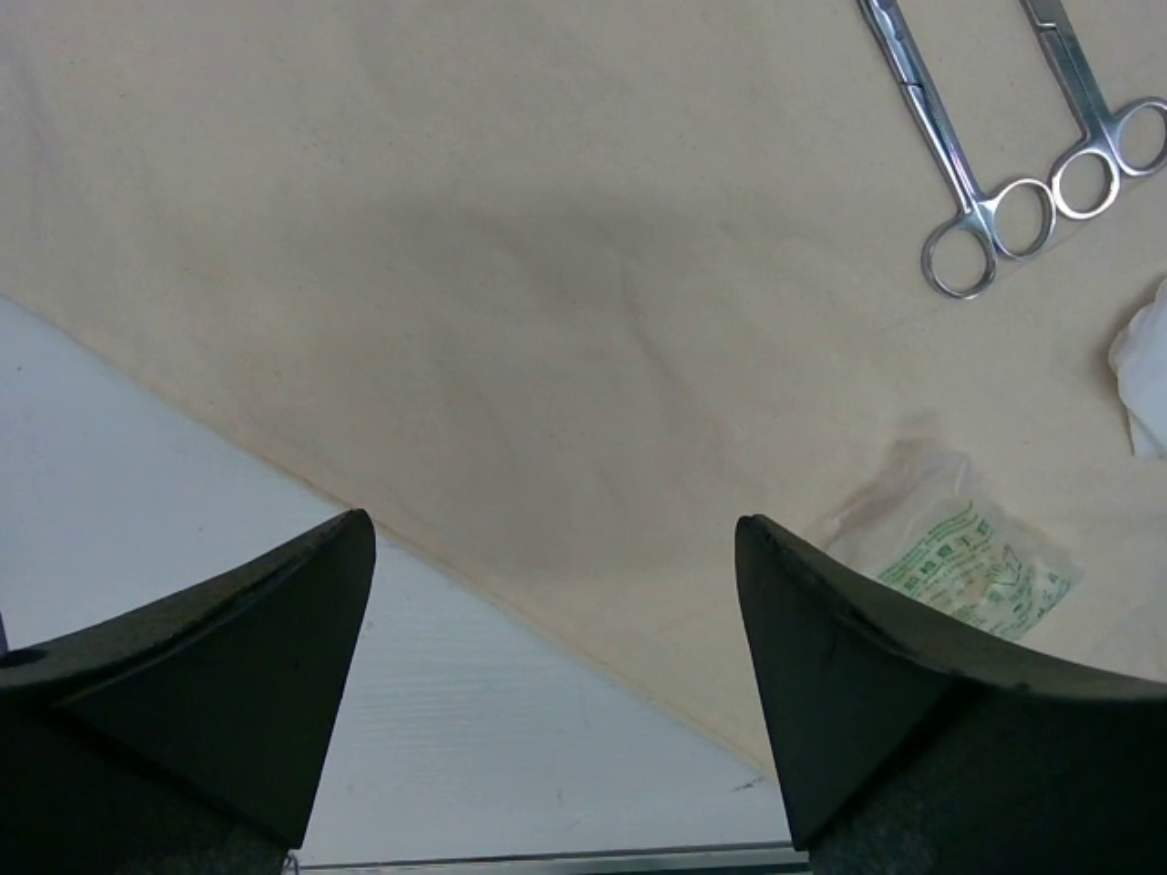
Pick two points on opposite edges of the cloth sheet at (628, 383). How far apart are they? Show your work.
True span ~ 38.1 cm
Endpoints: (144, 383), (1113, 383)
Span in the image = 1113 - 144 = 969 px
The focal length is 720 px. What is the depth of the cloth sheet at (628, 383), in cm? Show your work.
Depth = focal length * true span / span in the image = 720 * 38.1 / 969 = 28.3 cm
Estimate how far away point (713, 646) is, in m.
0.315
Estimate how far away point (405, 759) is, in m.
0.319
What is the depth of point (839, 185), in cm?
26.2
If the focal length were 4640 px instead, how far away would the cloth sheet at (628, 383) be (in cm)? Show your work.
Depth = focal length * true span / span in the image = 4640 * 38.1 / 969 = 182.4 cm
